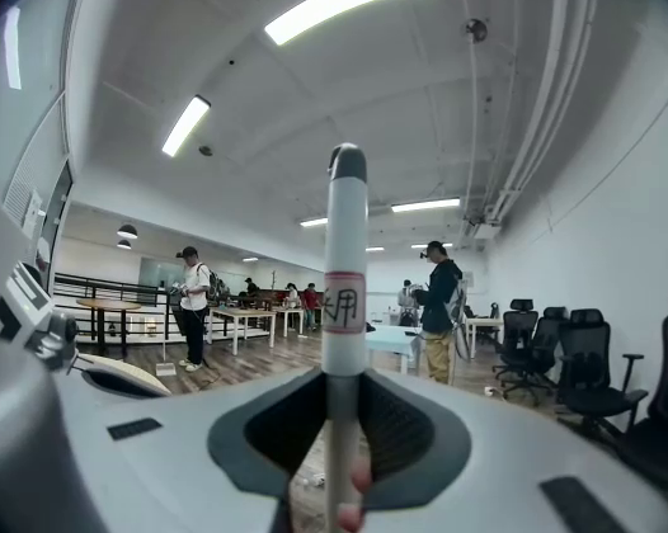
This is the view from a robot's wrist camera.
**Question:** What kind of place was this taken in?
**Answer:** It is a large indoor workspace with a wood-look floor, tables and office chairs.

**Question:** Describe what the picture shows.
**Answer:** A gripper holds an upright white pole with a pink-edged label, while several people stand or work among tables and black office chairs in the room behind it.

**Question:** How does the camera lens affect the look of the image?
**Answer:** Wide-angle, fisheye-like distortion

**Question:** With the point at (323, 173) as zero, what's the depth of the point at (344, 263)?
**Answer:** -3.60 m.

